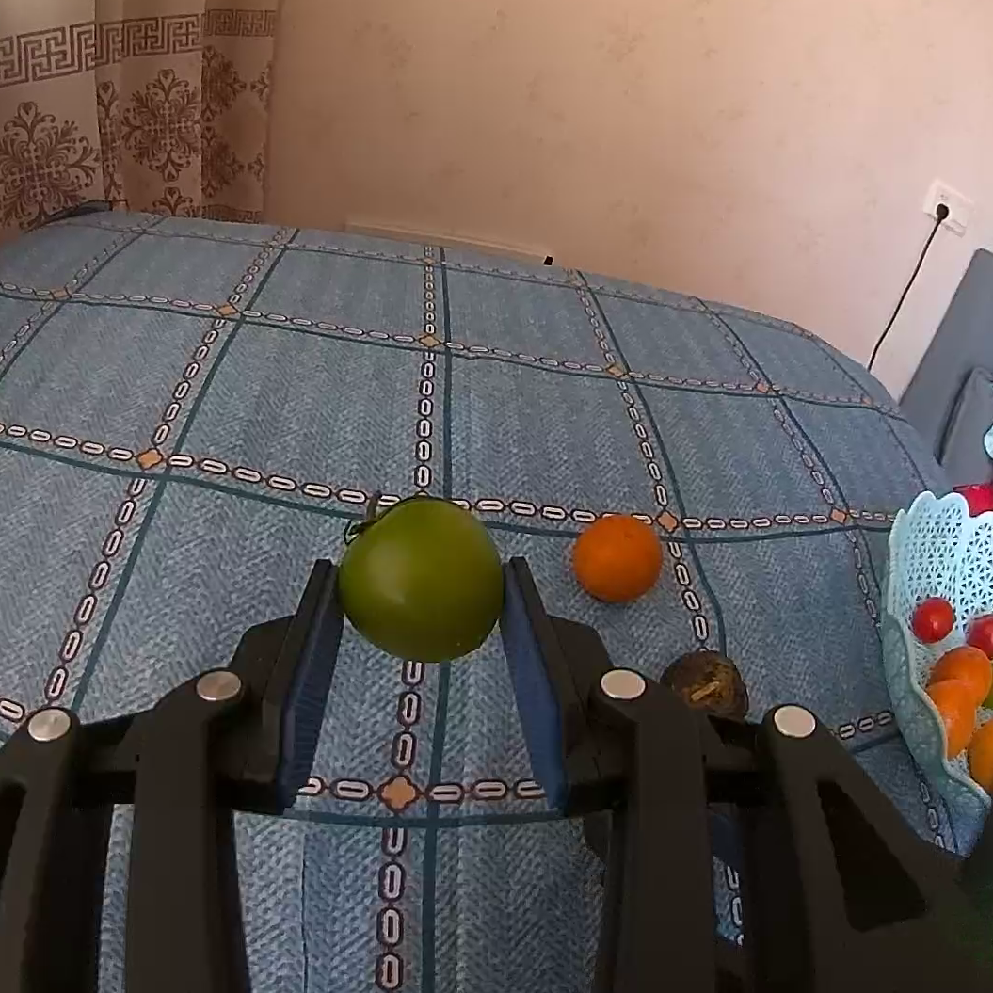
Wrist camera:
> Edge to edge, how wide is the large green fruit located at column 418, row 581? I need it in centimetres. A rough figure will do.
My estimate is 3 cm.
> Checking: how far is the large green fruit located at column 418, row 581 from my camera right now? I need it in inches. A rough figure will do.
About 4 in from the camera.
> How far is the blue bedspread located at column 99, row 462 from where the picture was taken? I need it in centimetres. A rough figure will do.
Maybe 24 cm.
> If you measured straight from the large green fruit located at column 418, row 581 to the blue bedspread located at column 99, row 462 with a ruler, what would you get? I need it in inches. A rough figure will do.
Straight line: 8 in.
